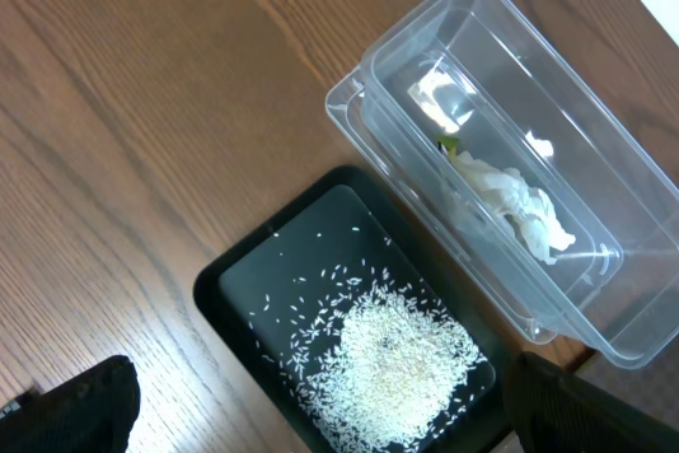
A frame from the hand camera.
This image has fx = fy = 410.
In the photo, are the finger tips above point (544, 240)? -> No.
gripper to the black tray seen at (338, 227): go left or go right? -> Right, as far as I can tell.
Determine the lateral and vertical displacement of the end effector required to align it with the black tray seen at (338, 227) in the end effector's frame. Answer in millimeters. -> You'd move 19 mm right and 102 mm down.
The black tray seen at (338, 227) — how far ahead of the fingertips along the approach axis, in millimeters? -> Approximately 290 mm.
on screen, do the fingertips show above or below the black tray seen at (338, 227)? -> In the camera image, the fingertips are below the black tray seen at (338, 227).
